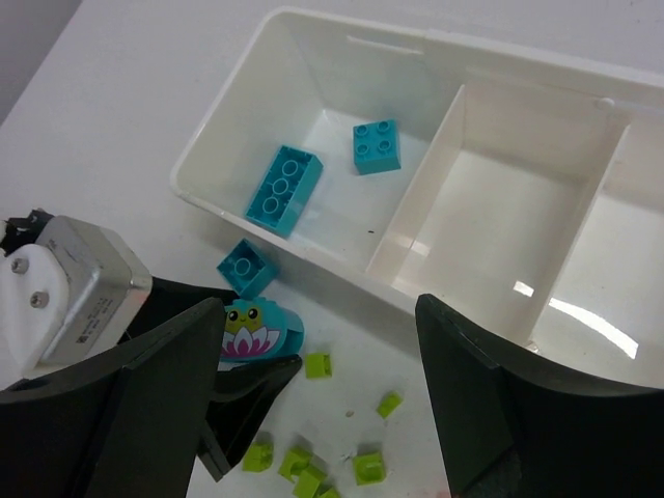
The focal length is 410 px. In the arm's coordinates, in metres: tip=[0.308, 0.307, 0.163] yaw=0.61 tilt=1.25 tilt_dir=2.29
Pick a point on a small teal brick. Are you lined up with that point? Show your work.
Small teal brick: at (376, 145)
Where the gripper would land if it went straight down: (391, 350)
Error right in the picture ≈ 0.003 m
Error up in the picture ≈ 0.138 m
Picture right, in the arm's axes = (cos(yaw), sin(yaw)) = (cos(0.61), sin(0.61)) = (0.820, 0.573)
Picture up, in the arm's axes = (-sin(yaw), cos(yaw)) = (-0.573, 0.820)
Move = error right · picture right + error up · picture up = 0.003 · (0.820, 0.573) + 0.138 · (-0.573, 0.820) = (-0.077, 0.115) m
Target = tip + move = (0.308, 0.307) + (-0.077, 0.115) = (0.231, 0.422) m
Length of the move = √((-0.077)² + 0.115²) = 0.138 m
Lined up (within 0.02 m)? 0.138 ≥ 0.02, so no
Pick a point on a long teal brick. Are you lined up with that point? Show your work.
Long teal brick: at (282, 190)
Where the gripper would land if it went straight down: (391, 350)
Error right in the picture ≈ -0.074 m
Error up in the picture ≈ 0.121 m
Picture right, in the arm's axes = (cos(yaw), sin(yaw)) = (cos(0.61), sin(0.61)) = (0.820, 0.573)
Picture up, in the arm's axes = (-sin(yaw), cos(yaw)) = (-0.573, 0.820)
Move = error right · picture right + error up · picture up = -0.074 · (0.820, 0.573) + 0.121 · (-0.573, 0.820) = (-0.130, 0.057) m
Target = tip + move = (0.308, 0.307) + (-0.130, 0.057) = (0.178, 0.364) m
Length of the move = √((-0.130)² + 0.057²) = 0.142 m
Lined up (within 0.02 m)? 0.142 ≥ 0.02, so no
